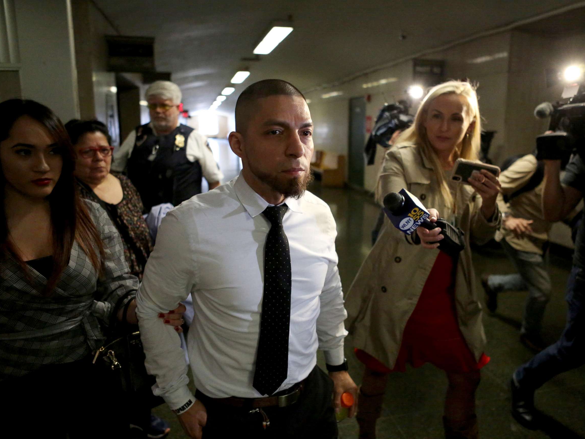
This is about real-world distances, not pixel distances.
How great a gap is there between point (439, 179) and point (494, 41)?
210 inches

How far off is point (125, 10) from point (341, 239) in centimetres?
426

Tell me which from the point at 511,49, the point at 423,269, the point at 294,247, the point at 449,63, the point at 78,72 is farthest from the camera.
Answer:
the point at 449,63

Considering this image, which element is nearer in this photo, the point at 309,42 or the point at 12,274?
the point at 12,274

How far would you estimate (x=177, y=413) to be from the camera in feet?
4.20

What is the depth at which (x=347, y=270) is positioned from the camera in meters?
4.88

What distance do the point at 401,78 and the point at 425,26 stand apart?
206 cm

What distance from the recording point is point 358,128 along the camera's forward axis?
11.3 metres

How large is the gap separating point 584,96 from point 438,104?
0.79 metres

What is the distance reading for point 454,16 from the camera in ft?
19.2

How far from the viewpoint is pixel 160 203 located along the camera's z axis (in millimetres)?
3006

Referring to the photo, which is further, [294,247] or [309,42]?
[309,42]

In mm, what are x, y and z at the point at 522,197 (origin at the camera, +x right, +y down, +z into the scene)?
(1710, -161, 3075)

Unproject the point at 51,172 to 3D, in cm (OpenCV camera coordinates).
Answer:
(-82, -16, 147)

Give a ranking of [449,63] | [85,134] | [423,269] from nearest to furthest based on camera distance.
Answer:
1. [423,269]
2. [85,134]
3. [449,63]

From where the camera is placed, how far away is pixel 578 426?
2.30m

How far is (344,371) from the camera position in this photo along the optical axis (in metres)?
1.52

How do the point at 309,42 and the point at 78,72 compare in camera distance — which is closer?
the point at 78,72

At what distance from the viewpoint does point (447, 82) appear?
1920 millimetres

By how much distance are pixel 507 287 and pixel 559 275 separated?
5.27 feet

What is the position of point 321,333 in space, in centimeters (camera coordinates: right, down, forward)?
(11, 42, 155)

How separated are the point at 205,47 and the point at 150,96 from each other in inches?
235

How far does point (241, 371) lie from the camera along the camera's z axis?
127cm
